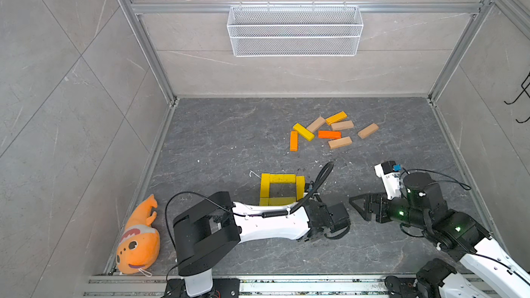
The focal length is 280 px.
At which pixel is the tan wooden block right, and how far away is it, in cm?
(364, 132), 109.9 cm
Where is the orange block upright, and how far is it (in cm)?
(294, 135), 108.4 cm
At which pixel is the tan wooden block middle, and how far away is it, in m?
(348, 124), 1.128 m
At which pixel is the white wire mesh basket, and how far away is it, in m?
(252, 34), 0.898 m
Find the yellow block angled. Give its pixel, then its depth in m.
(302, 130), 1.103 m
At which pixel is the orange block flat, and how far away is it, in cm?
(321, 134), 109.7 cm
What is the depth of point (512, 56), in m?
0.86
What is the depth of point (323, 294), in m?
0.77
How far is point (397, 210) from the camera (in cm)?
64.4
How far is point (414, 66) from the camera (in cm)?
114.9
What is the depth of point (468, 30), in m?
1.00
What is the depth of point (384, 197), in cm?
66.1
